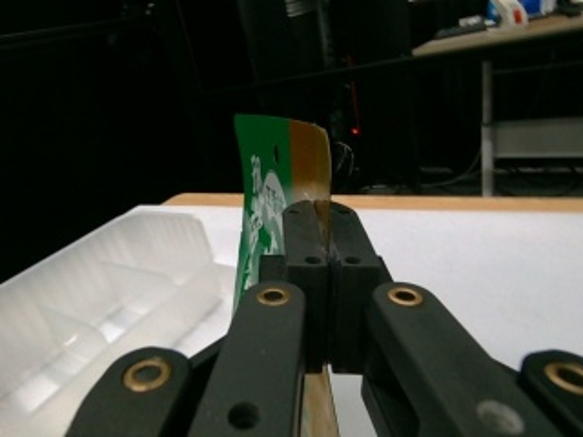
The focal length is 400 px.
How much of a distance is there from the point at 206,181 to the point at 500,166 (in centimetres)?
139.5

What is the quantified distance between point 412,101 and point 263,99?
607mm

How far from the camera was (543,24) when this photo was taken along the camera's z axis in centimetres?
104.4

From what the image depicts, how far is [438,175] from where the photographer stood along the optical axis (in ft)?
6.478

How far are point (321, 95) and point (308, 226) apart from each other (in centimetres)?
200.0

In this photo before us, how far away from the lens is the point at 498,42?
1003 mm

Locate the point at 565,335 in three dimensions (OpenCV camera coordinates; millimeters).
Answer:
(195, 84, 285)

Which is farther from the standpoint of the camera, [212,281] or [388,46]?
[388,46]

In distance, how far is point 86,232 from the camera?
130.3 cm

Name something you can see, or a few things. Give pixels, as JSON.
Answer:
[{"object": "pouch", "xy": [270, 182]}, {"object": "container", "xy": [77, 308]}]

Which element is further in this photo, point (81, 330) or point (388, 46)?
point (388, 46)

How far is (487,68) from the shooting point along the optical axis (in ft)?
4.719

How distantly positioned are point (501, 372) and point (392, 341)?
0.61 inches

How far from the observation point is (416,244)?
1.411 ft

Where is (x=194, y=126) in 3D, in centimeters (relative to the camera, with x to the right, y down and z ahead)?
(-40.0, -37.8, 161.4)

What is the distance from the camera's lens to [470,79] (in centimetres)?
171.5

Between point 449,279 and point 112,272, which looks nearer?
point 449,279

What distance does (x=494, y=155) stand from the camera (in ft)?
5.331
